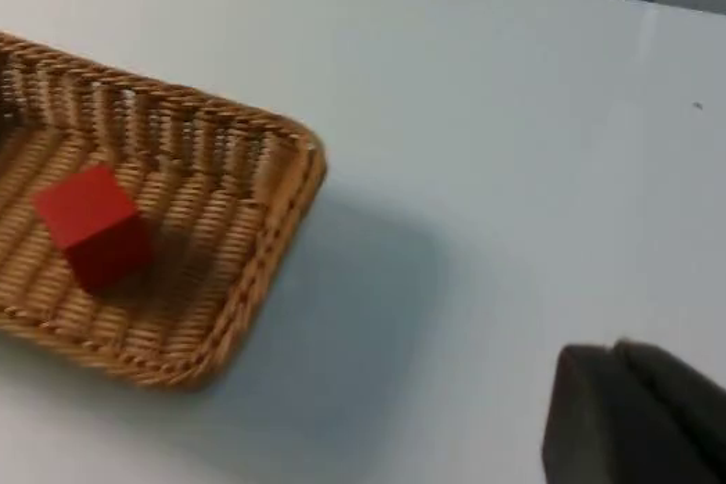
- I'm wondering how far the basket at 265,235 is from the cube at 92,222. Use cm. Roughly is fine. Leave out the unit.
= 11
